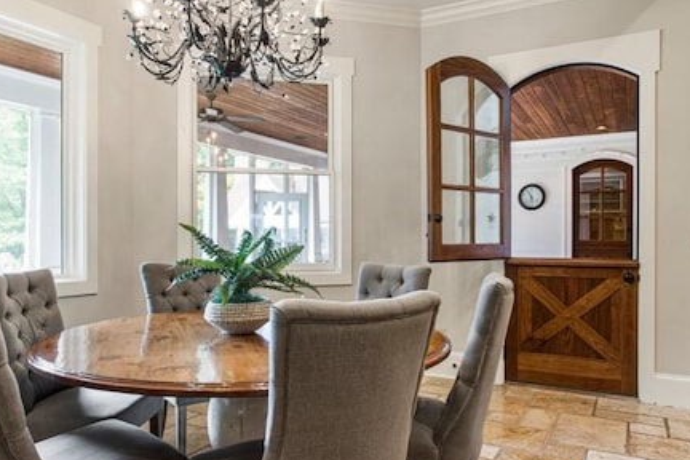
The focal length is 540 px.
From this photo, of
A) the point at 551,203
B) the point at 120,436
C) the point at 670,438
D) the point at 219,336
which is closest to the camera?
the point at 120,436

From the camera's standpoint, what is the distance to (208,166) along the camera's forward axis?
403 centimetres

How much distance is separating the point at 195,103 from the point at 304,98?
33.5 inches

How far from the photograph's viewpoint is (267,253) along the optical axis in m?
2.13

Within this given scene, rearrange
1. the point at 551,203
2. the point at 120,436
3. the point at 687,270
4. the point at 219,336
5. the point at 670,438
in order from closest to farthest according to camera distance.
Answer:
the point at 120,436, the point at 219,336, the point at 670,438, the point at 687,270, the point at 551,203

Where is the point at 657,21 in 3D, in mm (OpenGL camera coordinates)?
(2041, 1360, -3783)

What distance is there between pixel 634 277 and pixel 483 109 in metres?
1.58

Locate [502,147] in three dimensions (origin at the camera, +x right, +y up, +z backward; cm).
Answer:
(117, 61, -421)

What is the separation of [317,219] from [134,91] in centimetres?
160

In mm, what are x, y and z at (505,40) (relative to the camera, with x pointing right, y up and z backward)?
(1189, 1406, -4231)

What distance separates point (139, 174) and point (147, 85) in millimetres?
633

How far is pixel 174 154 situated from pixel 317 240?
1.25 meters

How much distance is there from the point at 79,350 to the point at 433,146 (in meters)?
2.62

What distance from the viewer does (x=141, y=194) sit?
148 inches

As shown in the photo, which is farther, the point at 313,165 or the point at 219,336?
the point at 313,165

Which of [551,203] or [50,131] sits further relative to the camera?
[551,203]

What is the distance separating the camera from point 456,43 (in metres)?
4.35

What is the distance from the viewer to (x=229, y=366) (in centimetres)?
159

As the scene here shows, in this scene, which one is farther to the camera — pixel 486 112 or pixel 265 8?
pixel 486 112

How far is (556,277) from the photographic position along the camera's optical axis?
4.18 meters

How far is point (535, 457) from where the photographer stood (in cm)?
278

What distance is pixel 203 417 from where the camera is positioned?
319cm

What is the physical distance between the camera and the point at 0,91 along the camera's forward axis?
3.27 meters
